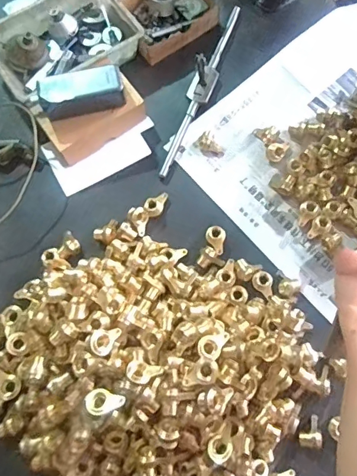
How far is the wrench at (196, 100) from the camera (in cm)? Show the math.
Edges: (237, 6), (161, 179)
Real size parallel to the image plane ≈ 33.4 cm
Size in pixels = √((237 - 161)² + (179 - 6)²) = 189 px
Focal length ≈ 450 px
Depth = focal length × real size / size in pixels = 450 × 33.4 / 189 = 79.5 cm
